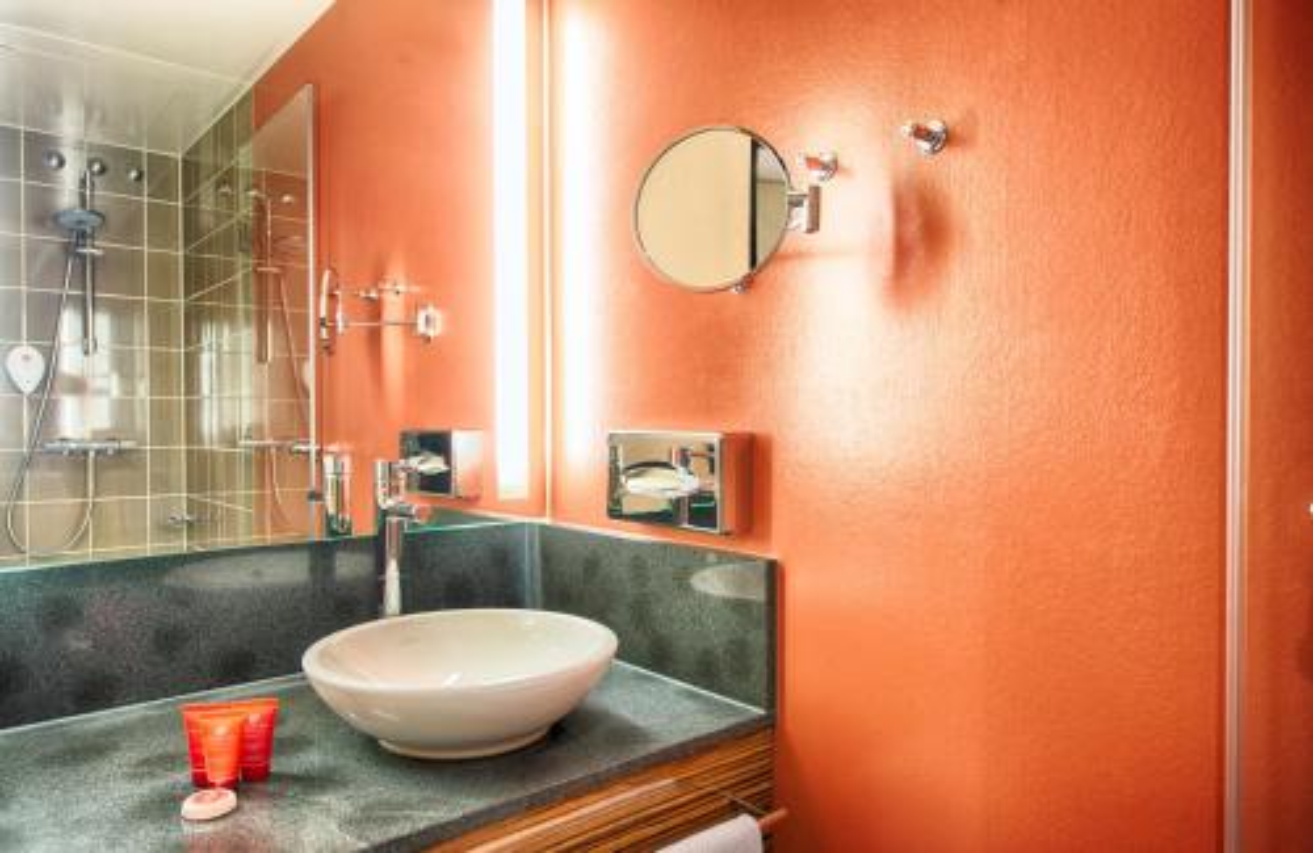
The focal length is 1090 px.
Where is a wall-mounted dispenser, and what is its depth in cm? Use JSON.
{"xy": [681, 478], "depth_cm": 180.1}
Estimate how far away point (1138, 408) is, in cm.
130.4
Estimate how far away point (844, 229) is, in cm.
161.4
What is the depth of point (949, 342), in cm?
148.3
